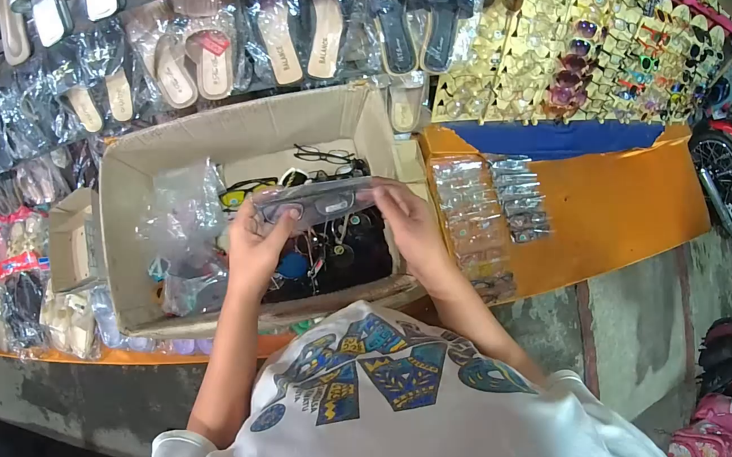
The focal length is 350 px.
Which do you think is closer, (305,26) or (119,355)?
(305,26)

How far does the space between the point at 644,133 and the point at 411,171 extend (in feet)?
3.47

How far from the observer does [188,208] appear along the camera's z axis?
1.958 feet

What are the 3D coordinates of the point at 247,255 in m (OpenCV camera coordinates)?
(-0.149, 0.034, 0.418)

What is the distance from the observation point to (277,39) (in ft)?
1.57

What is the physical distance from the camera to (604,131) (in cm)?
102.8

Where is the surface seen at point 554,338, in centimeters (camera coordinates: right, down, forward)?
(98.2, 56.6, 154.7)

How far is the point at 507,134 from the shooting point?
0.97 metres

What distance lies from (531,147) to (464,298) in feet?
2.73

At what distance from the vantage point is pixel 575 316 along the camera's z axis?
1582 millimetres

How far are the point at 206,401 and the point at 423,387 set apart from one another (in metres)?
0.31

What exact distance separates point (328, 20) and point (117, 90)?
392 mm

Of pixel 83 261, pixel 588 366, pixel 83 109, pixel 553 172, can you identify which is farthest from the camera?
pixel 588 366

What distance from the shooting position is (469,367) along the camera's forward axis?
0.26 m

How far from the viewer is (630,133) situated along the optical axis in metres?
1.02

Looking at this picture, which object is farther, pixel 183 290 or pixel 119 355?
pixel 119 355

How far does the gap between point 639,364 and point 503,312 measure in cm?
99.9

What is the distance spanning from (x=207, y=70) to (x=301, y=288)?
43.9cm

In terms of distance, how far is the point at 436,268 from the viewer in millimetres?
421

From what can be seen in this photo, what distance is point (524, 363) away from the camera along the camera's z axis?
16.20 inches

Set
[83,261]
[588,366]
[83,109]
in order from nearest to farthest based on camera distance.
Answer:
1. [83,109]
2. [83,261]
3. [588,366]

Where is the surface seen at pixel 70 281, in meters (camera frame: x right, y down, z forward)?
(-0.744, 0.138, 0.634)
